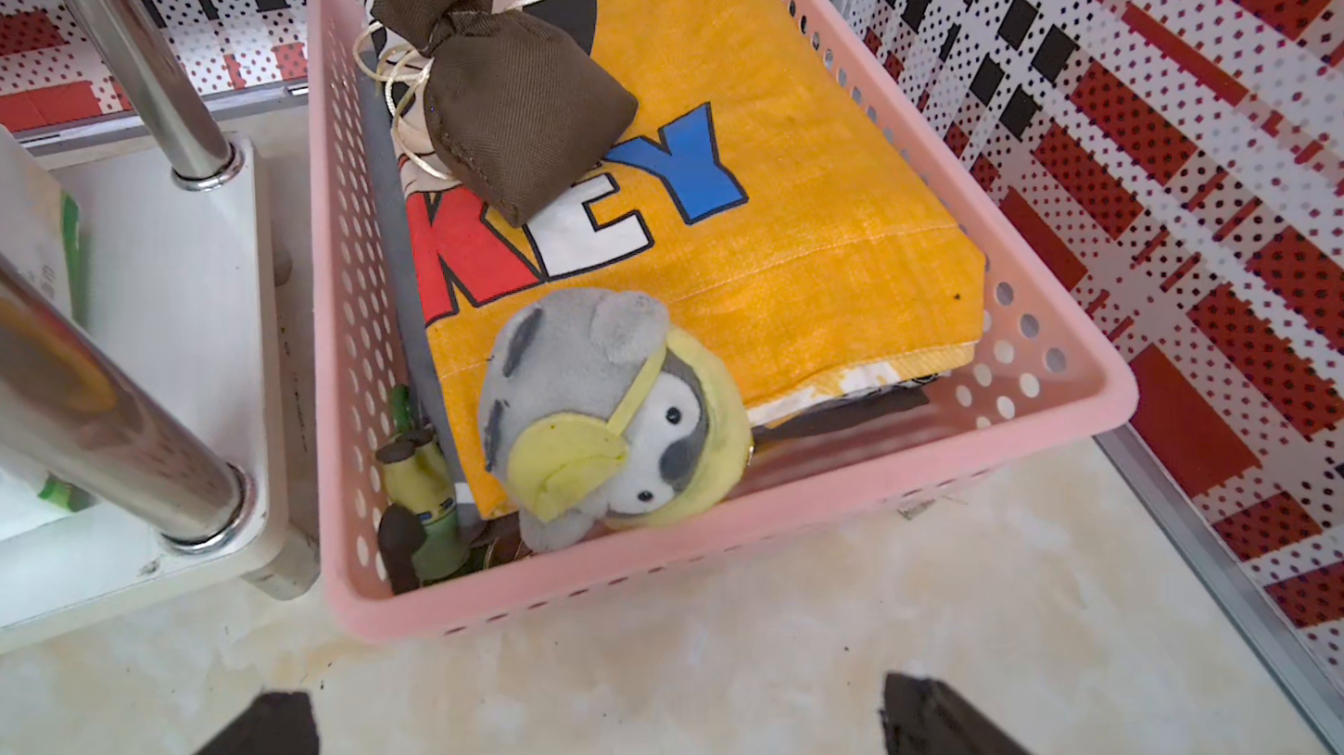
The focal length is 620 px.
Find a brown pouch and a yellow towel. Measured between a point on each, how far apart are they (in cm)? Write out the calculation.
Brown pouch: at (525, 110), depth ≈ 24.6 cm
Yellow towel: at (753, 207), depth ≈ 24.7 cm
Gap across the image ≈ 9.7 cm
Depth gap = 24.7 − 24.6 = 0.1 cm
Distance = √(gap across the image² + depth gap²) = √(9.7² + 0.1²) = 9.7 cm
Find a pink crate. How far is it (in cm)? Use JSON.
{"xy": [1037, 331], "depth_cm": 23.4}
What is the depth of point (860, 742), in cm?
22.4
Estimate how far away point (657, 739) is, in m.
0.225
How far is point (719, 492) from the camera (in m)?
0.178
